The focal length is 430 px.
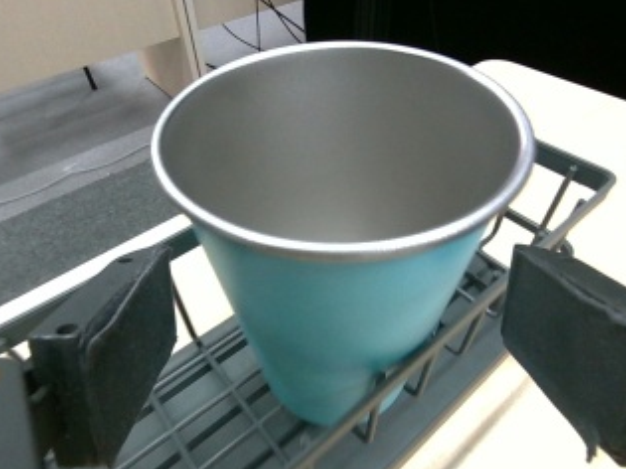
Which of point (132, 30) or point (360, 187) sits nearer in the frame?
point (360, 187)

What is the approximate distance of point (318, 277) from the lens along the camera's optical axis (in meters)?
0.081

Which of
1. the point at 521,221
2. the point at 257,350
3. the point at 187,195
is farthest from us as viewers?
the point at 521,221

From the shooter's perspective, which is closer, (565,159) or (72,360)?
(72,360)

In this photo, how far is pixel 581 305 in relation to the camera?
0.242 ft

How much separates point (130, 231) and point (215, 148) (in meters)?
1.236

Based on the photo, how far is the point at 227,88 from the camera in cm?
12.6

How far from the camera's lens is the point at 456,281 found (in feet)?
0.349

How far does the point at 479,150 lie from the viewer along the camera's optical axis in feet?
0.376

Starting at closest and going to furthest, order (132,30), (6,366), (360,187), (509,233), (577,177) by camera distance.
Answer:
(6,366)
(360,187)
(577,177)
(509,233)
(132,30)

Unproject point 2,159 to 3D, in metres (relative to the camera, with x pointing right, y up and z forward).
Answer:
(-1.119, 0.269, 1.524)

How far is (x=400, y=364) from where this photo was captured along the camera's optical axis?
0.417 feet

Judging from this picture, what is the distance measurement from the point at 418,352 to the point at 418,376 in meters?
0.092

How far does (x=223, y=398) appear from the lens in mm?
187

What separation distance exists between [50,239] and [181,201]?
1371 mm

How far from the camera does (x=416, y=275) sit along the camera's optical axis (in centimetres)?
8.5

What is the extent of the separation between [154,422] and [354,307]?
0.431ft

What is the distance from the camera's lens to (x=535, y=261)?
0.281 feet

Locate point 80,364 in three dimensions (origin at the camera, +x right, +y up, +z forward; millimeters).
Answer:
(-34, -19, 63)

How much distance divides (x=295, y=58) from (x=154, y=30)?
1.423 meters

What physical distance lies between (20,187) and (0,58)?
0.441m

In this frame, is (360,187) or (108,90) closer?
(360,187)

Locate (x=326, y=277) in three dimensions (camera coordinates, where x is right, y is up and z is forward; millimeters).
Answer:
(3, -8, 81)
